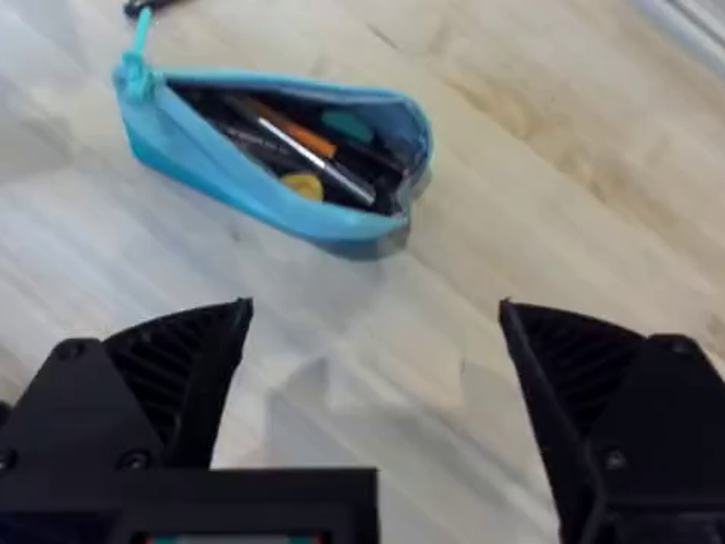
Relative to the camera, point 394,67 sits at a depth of 46.5 centimetres.
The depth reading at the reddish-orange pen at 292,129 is 40.9 centimetres.
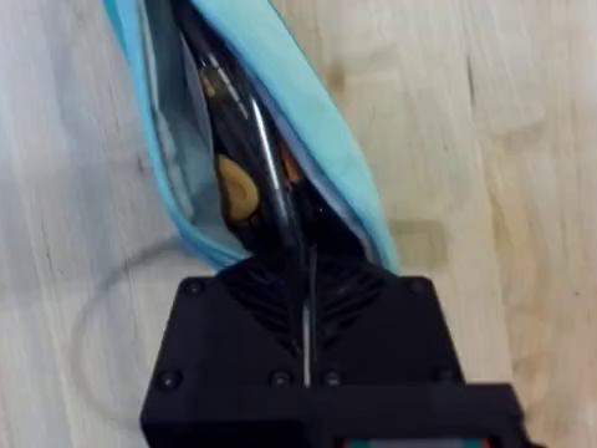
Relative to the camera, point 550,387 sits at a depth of 30.2 centimetres.
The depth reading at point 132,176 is 27.3 centimetres.
